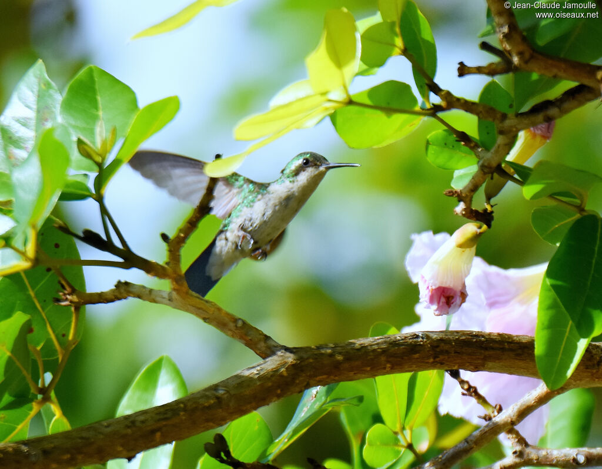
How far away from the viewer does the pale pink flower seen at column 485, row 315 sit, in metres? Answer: Maybe 0.366 m.
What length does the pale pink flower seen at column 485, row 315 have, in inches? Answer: 3.3 in or so.
